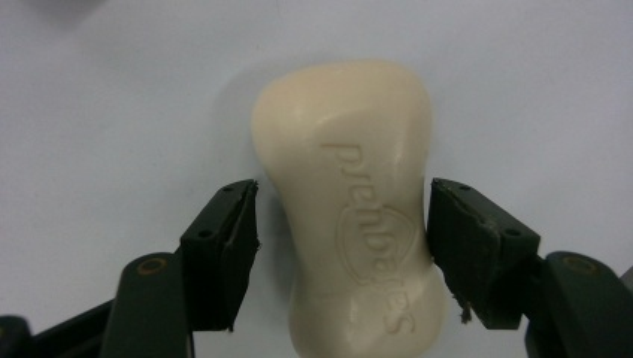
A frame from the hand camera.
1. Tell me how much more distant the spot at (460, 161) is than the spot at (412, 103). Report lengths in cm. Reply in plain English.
About 4.5 cm further away.
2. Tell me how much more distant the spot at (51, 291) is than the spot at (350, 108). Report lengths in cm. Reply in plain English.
About 3.2 cm further away.
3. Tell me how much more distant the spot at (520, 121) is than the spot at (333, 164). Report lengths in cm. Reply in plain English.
About 4.8 cm further away.
